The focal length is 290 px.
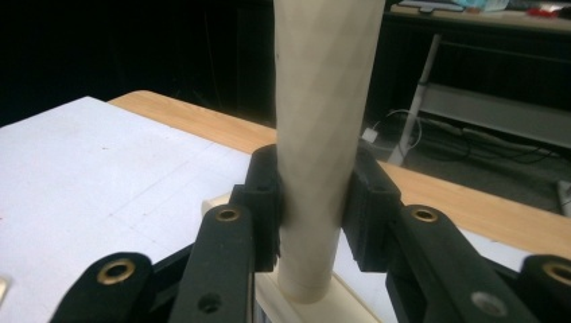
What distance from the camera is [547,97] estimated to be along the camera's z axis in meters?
1.219

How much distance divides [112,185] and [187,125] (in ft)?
0.539

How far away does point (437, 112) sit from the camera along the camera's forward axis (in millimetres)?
1464

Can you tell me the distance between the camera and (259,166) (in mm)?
91

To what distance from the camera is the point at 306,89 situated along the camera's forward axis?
0.067m

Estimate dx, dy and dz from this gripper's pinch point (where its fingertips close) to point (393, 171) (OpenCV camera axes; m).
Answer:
(0.129, 0.007, 0.259)

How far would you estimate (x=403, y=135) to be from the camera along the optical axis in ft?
5.012

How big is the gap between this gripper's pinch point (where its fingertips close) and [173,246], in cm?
18.5

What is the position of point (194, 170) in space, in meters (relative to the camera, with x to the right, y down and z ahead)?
(-0.104, 0.010, 0.338)

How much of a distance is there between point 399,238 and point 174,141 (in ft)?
1.184

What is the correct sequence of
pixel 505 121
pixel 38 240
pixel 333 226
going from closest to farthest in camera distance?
1. pixel 333 226
2. pixel 38 240
3. pixel 505 121

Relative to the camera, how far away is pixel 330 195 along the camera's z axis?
8.4 centimetres

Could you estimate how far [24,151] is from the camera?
1.175ft

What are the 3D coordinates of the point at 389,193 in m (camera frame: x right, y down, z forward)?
(0.027, 0.008, 0.075)

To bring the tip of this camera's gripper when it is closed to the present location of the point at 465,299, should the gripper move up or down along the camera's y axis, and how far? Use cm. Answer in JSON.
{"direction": "down", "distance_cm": 1.6}

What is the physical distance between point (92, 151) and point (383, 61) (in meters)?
1.477

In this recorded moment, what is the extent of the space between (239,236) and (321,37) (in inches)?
1.79

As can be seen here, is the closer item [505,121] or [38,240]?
[38,240]

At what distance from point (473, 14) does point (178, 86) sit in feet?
4.297

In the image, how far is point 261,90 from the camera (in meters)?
1.495

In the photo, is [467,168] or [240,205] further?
[467,168]

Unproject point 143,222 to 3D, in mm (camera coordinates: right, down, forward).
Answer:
(-132, 57, 271)

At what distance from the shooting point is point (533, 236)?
29.2 centimetres

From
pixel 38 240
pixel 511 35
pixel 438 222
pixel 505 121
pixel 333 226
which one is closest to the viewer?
pixel 438 222

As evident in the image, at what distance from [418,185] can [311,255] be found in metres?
0.296

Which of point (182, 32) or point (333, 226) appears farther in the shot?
point (182, 32)

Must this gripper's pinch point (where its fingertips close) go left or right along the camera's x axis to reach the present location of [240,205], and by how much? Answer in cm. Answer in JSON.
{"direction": "left", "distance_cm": 2.1}
